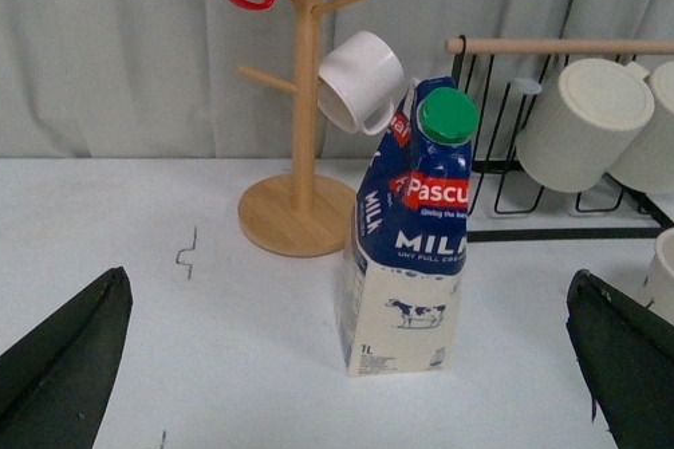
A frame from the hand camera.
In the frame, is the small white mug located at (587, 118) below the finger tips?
No.
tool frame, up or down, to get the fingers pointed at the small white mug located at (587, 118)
Down.
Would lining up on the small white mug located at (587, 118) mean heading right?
Yes.
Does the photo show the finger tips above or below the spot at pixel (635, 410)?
Above.
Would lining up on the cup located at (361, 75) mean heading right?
Yes.
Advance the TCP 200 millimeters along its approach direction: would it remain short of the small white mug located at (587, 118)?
Yes.
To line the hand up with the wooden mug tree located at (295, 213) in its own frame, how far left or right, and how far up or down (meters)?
Left: 0.004 meters, down: 0.235 meters.
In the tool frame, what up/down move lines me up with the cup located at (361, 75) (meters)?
Down: 0.099 meters.
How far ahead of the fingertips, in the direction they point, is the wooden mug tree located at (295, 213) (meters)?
0.348 meters.
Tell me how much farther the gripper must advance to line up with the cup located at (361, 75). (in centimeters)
36.1 centimeters.
